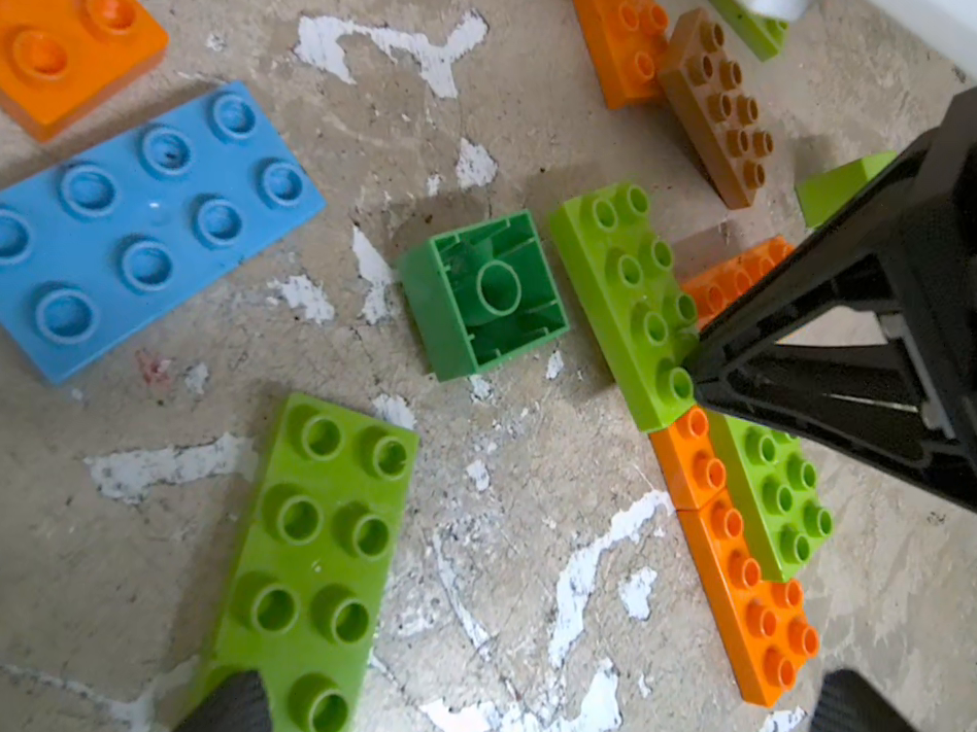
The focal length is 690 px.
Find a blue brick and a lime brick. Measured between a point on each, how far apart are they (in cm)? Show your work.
Blue brick: at (122, 231), depth ≈ 13.3 cm
Lime brick: at (322, 526), depth ≈ 14.5 cm
Gap in the image plane ≈ 6.6 cm
Depth gap = 14.5 − 13.3 = 1.2 cm
Total distance = √(gap in the image plane² + depth gap²) = √(6.6² + 1.2²) = 6.7 cm
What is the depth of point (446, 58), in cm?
20.0
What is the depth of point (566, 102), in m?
0.23
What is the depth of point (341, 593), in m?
0.14
